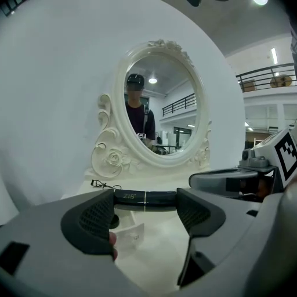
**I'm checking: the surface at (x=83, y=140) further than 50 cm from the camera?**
no

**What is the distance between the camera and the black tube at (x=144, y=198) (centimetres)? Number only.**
8.9

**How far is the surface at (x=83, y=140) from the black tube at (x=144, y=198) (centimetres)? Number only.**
33.0

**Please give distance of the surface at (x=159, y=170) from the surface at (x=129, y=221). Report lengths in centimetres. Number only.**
24.6

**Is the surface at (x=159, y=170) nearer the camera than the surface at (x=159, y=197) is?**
no

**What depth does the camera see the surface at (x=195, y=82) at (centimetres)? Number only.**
44.4

